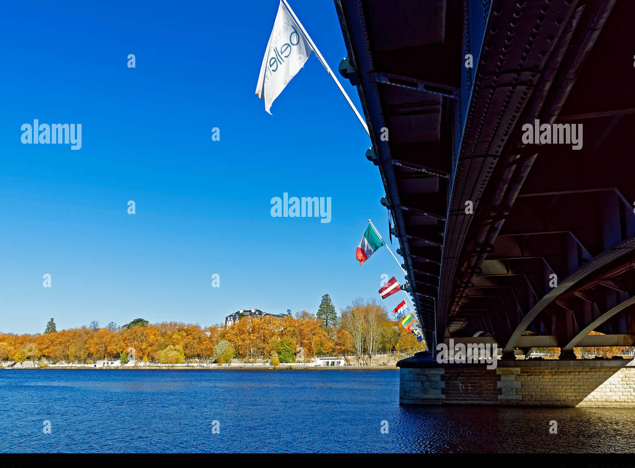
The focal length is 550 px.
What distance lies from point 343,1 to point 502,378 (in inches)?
1360

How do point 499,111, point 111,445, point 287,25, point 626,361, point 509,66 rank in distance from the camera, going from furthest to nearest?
1. point 626,361
2. point 111,445
3. point 287,25
4. point 499,111
5. point 509,66

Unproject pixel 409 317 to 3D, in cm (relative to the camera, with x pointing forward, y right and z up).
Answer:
(6131, 1027, -934)

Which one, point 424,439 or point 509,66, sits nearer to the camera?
point 509,66

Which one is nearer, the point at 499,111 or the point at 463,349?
the point at 499,111

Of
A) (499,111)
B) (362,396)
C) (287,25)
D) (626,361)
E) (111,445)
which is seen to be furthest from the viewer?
(362,396)

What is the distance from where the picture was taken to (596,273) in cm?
2073

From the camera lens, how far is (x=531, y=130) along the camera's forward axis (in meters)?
8.78

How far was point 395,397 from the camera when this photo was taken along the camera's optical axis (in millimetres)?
55202

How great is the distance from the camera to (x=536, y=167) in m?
13.8

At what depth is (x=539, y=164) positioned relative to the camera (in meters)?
13.8

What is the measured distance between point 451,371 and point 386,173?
2818 cm

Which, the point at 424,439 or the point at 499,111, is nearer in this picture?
the point at 499,111

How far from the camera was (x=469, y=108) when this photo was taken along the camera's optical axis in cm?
746

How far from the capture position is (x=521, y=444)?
82.5 feet

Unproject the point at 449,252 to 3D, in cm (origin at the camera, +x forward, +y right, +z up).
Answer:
(1699, 405, -55)

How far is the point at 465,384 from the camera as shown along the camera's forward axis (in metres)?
37.5

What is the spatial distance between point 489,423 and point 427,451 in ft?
26.9

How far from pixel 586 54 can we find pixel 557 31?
4.61 ft

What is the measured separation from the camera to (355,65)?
8076 mm

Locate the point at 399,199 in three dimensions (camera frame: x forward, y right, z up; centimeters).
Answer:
(1496, 223, 93)

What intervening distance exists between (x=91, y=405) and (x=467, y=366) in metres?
35.9

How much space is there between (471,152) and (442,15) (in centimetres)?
241
